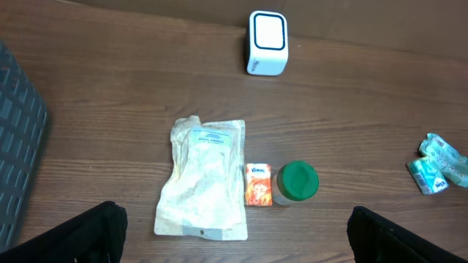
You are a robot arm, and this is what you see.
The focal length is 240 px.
Question: Determine the axial distance between the fingertips and the bottle. (in metres) Use a full sentence.
Answer: The bottle lies ahead of the gripper tips, along the gripper axis, by 0.245 m.

Question: Determine the axial distance between the fingertips and the packet at (257,170). (in metres) Use a full sentence.
Answer: The packet at (257,170) lies ahead of the gripper tips, along the gripper axis, by 0.294 m.

Question: Determine the axial distance between the fingertips and the pale pouch at (200,210). (in metres) Use a full sentence.
Answer: The pale pouch at (200,210) lies ahead of the gripper tips, along the gripper axis, by 0.232 m.

Question: Please report the left/right offset of the bottle from the gripper. (in metres) Use a full sentence.
Answer: In the left-right direction, the bottle is displaced from the claw by 0.099 m to the right.

